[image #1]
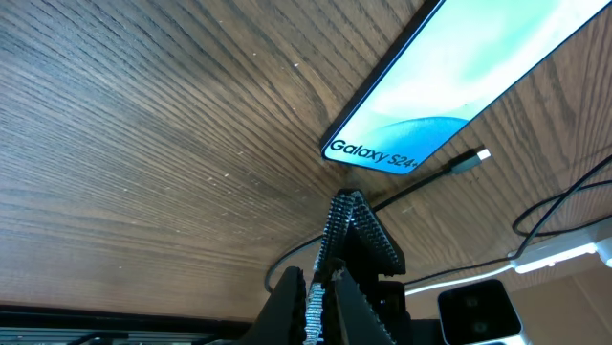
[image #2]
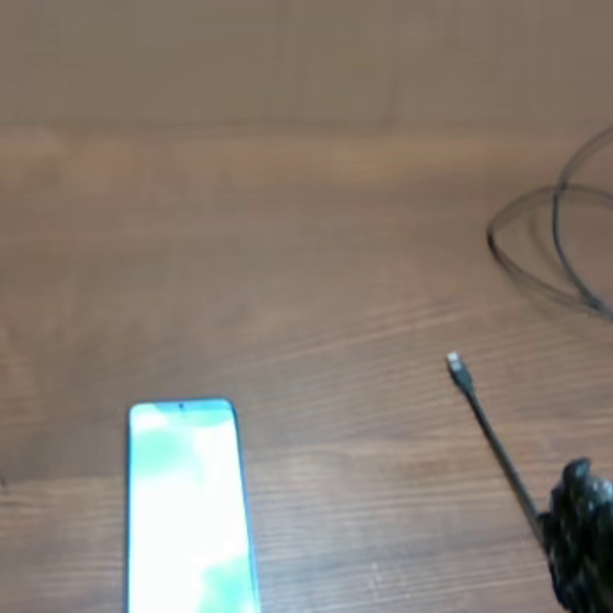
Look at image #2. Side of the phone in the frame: left.
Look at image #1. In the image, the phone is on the right.
